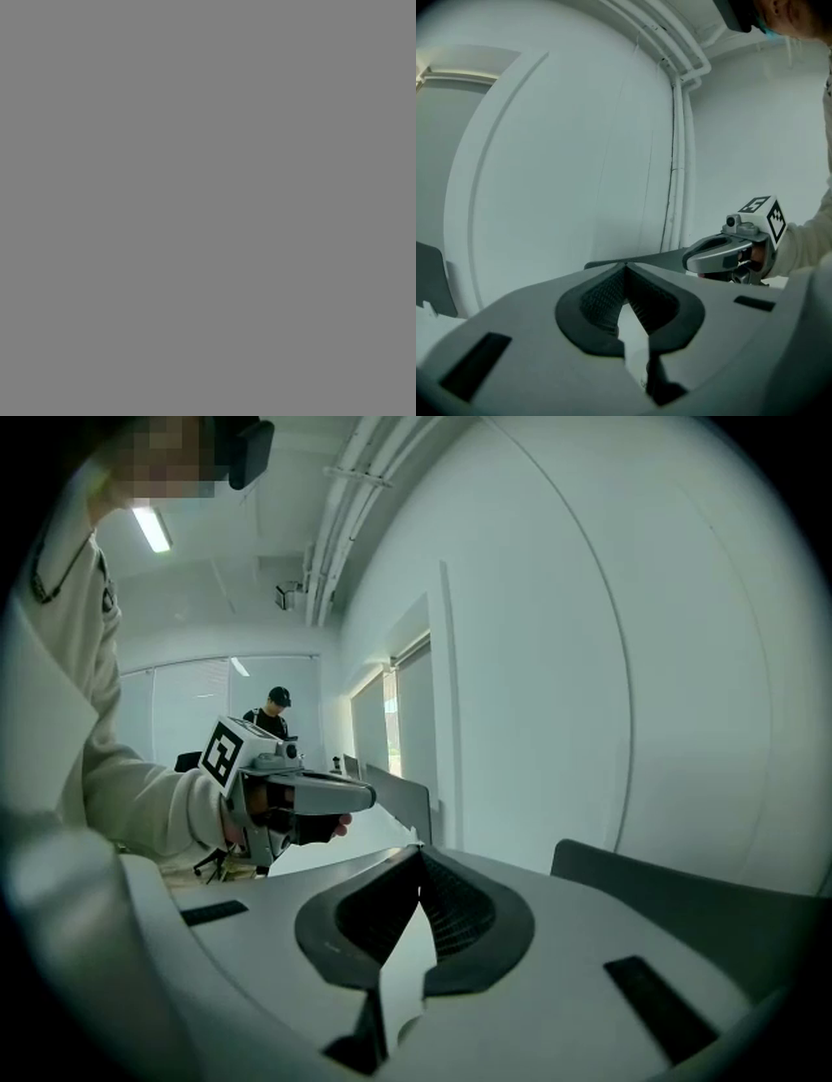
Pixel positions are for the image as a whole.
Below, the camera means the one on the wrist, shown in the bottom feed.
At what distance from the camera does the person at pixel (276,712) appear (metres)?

Approximately 1.533m.

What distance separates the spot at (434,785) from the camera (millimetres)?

The camera is 1088mm from the spot at (434,785).

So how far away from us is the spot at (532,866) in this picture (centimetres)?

It's about 43.4cm away.

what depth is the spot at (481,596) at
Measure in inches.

19.1in.

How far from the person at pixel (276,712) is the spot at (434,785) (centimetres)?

Just about 155.0cm.

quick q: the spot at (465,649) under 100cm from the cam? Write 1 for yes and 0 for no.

1

